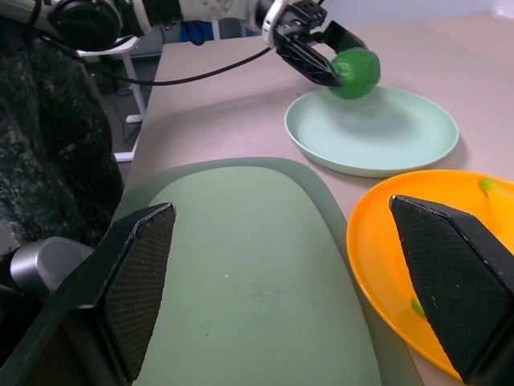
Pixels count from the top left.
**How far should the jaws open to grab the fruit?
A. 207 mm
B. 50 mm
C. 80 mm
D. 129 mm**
B. 50 mm

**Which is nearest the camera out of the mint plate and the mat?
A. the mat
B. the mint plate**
A. the mat

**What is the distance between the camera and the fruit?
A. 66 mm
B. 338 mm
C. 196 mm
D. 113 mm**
B. 338 mm

